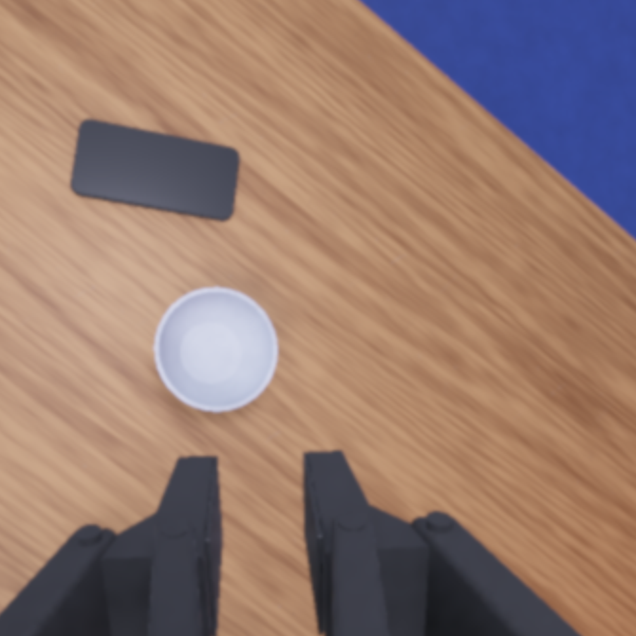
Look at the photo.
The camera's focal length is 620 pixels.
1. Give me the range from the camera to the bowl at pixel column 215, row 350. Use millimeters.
roughly 589 mm
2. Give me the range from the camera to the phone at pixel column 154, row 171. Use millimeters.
roughly 591 mm
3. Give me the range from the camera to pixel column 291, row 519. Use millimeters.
roughly 592 mm
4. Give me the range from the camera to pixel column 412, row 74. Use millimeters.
roughly 706 mm
